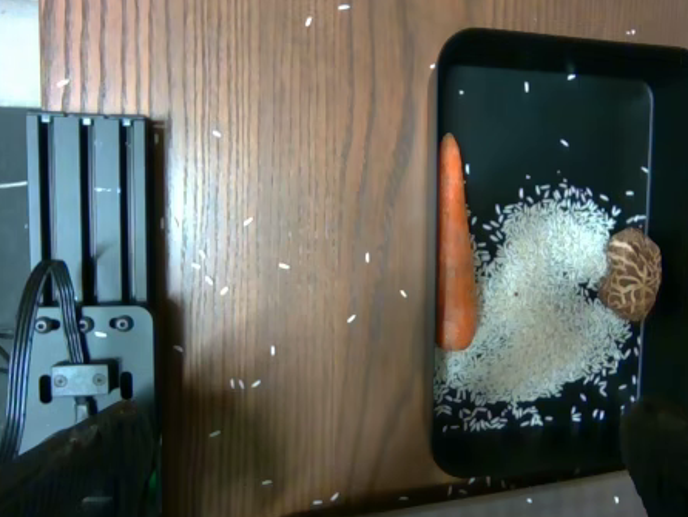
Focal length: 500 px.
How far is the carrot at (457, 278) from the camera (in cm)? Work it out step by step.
True size ≈ 12.6 cm
Edge pixels: (457, 349), (459, 149)
Size in pixels = √((459 - 457)² + (349 - 149)²) = 200 px
Distance from the camera = focal length × true size / size in pixels = 500 × 12.6 / 200 = 31.5 cm
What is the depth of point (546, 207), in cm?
34.3
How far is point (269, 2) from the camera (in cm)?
29.9
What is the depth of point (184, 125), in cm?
29.4
